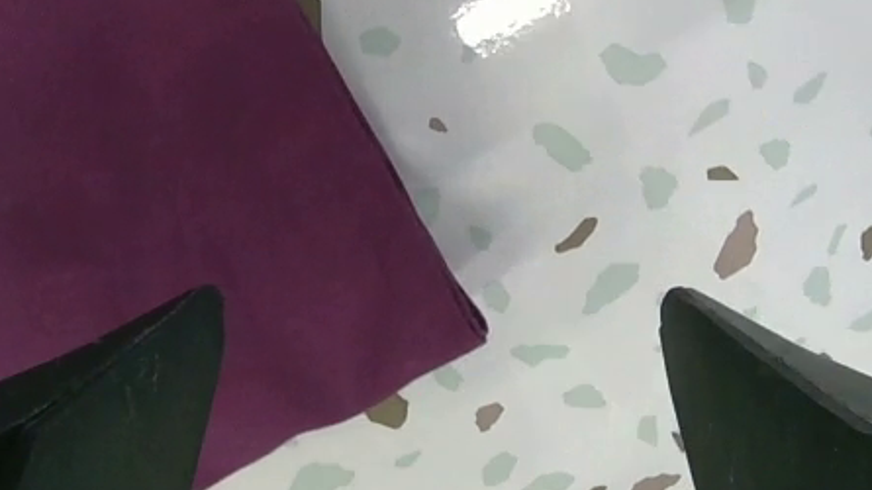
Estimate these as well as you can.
[request] The distance from the gripper fingertips to the cloth @ column 83, row 114 is what?
[reply] 0.091 m
